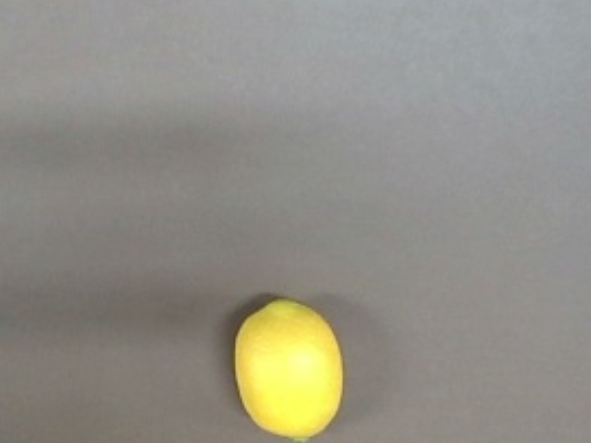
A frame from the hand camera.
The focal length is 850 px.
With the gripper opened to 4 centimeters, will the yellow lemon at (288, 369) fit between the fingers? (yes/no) No.
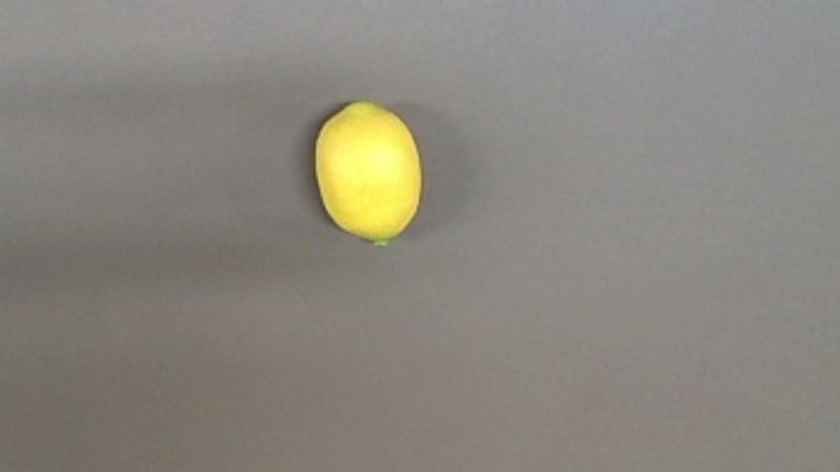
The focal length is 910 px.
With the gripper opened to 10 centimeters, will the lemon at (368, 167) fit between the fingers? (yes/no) Yes.
